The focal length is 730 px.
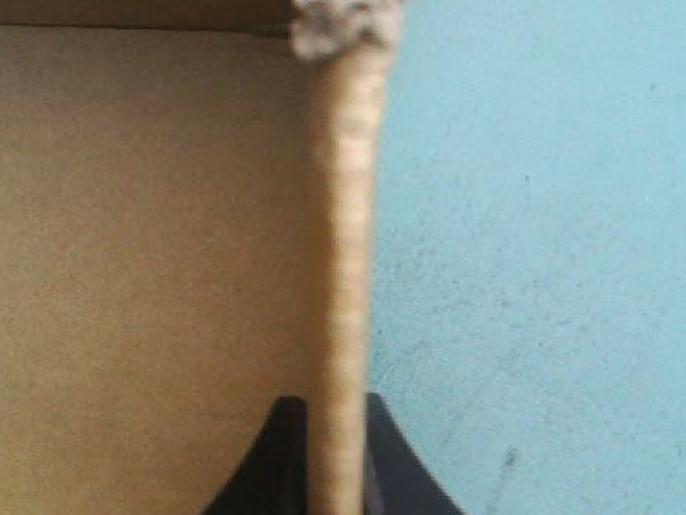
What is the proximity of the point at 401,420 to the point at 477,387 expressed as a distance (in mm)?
42

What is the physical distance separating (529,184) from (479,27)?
9.5 centimetres

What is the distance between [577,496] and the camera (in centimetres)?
35.7

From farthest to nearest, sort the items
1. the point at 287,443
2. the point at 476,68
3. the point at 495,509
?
the point at 476,68 → the point at 495,509 → the point at 287,443

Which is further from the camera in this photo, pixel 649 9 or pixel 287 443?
pixel 649 9

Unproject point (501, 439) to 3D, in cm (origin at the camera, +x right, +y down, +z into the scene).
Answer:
(7.8, 9.0, 36.3)

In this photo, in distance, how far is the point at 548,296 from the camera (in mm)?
379

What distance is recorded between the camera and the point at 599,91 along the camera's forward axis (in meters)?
0.405

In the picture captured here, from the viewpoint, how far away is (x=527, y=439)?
363 mm

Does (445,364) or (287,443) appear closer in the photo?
(287,443)

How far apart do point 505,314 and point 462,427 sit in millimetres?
62

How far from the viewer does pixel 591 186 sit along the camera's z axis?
1.290 ft

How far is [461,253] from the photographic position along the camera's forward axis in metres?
0.384

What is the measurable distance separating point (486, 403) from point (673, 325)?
0.340ft

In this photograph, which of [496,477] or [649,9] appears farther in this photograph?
[649,9]

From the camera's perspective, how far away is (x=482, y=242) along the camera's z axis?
38.6 centimetres

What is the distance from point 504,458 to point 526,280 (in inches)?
3.56

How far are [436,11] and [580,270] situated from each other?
0.541 ft

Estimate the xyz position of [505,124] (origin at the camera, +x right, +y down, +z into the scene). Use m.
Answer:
(0.088, -0.073, 0.400)

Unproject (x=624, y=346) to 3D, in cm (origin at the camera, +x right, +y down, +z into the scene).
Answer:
(14.2, 4.5, 37.4)

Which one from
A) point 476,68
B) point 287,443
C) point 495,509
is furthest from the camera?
point 476,68

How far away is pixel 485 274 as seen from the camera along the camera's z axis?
0.382 meters

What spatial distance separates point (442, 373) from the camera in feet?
1.213
